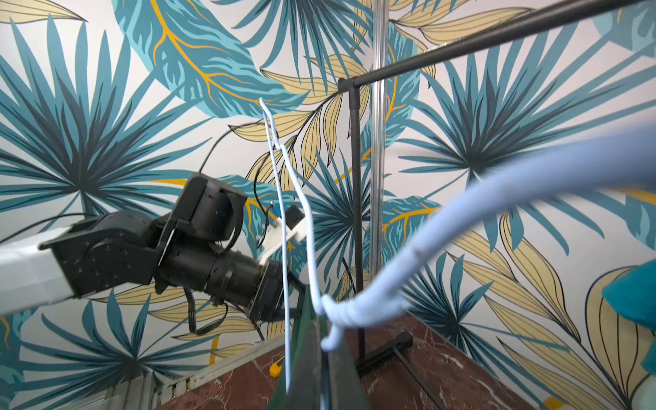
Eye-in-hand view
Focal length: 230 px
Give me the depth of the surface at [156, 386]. Roughly 59.1 cm from the viewpoint.
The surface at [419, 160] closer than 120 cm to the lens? yes
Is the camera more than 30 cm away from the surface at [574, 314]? yes
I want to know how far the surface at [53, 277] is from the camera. I'd say 20.0 cm.
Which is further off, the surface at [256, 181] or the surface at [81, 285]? It would be the surface at [256, 181].
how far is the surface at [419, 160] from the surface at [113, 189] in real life Somewhere around 75.9 cm.
